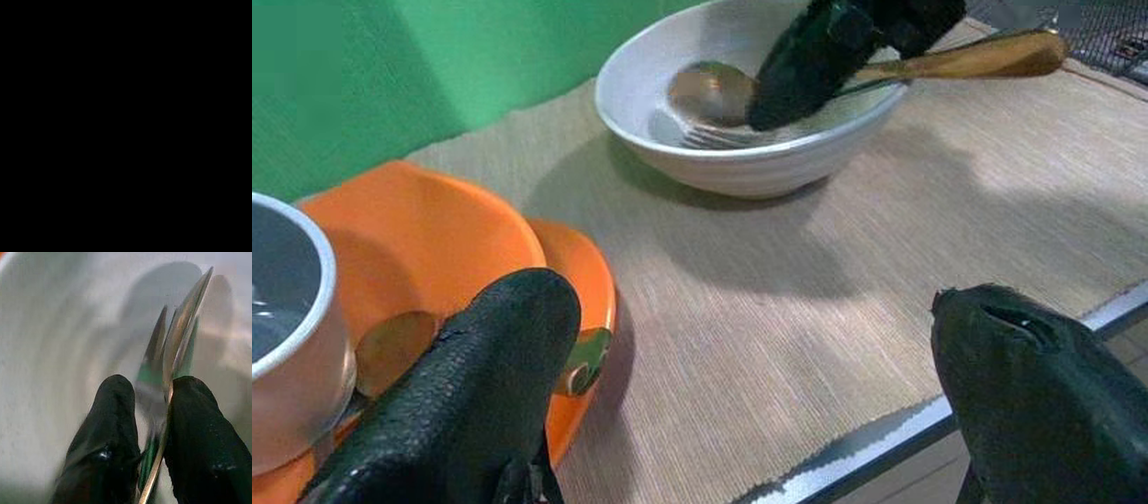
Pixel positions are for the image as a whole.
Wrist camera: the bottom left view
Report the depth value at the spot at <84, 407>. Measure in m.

Approx. 0.134 m.

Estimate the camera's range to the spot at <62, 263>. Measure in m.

Approx. 0.107 m.

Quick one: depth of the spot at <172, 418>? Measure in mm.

Approx. 78 mm.

